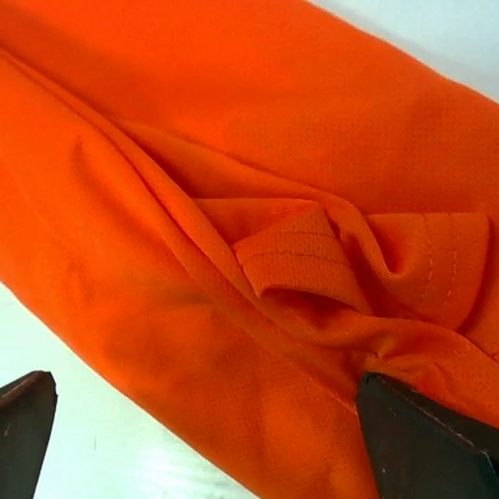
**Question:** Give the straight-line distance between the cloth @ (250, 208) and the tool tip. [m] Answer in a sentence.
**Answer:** Measured at the fingertips, my distance to the cloth is 0.05 metres.

